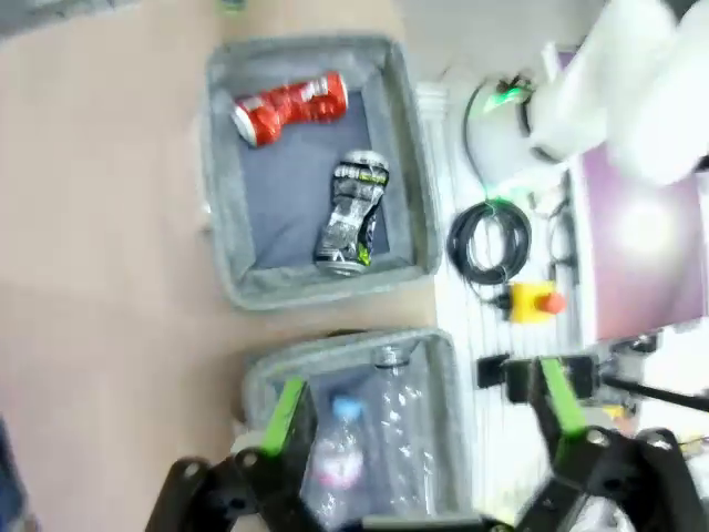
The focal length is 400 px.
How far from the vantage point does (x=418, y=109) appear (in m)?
0.43

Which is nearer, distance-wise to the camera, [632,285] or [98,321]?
[98,321]

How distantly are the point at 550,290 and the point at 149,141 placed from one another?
2.136 feet

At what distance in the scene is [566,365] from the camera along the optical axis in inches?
22.80

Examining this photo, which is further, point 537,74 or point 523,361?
point 537,74

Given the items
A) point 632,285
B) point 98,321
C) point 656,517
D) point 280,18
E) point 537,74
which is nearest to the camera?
point 656,517

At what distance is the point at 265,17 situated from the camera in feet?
1.45

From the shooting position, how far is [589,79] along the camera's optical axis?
400 millimetres

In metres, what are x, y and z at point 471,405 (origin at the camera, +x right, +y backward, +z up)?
(0.211, -0.681, -0.241)

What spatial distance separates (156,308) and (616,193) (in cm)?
83.9

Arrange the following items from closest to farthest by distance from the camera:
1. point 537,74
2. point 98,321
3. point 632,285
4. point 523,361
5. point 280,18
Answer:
point 98,321 → point 280,18 → point 523,361 → point 632,285 → point 537,74

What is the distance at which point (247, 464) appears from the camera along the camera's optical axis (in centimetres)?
10.3

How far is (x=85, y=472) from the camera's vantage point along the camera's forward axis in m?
0.37

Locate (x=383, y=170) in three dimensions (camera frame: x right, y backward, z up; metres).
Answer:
(0.033, -0.454, 0.118)

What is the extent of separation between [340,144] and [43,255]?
38.3 centimetres

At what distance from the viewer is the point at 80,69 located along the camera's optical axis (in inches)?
14.77

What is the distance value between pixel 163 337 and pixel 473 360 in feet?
1.68

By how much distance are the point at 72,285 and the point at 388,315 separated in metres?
0.38

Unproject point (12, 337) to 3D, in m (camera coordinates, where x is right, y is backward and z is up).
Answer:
(-0.414, -0.352, -0.079)

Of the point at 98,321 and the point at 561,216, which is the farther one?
the point at 561,216

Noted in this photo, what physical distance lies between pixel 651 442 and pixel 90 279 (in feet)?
1.61

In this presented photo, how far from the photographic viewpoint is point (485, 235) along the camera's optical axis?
2.209ft

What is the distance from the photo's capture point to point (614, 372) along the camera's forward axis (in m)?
0.73
